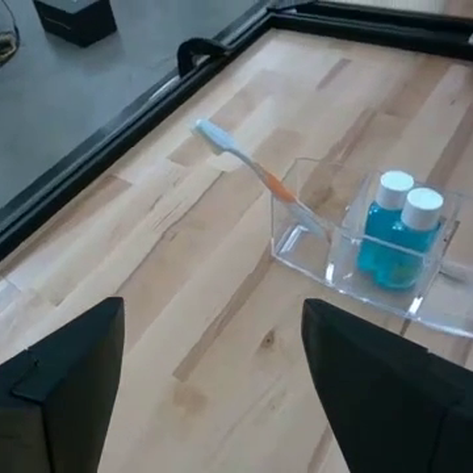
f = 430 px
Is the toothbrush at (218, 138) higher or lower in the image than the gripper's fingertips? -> higher
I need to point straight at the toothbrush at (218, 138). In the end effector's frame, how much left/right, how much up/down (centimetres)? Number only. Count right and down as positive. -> [1.9, -2.1]
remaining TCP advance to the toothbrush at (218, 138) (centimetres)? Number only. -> 20.2
